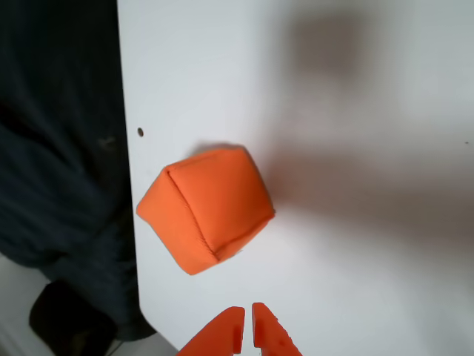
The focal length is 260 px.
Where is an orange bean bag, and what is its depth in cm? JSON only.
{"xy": [206, 205], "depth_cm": 13.6}
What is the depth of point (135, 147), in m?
0.240
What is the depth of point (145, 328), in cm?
71.7
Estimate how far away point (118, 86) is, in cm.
30.0
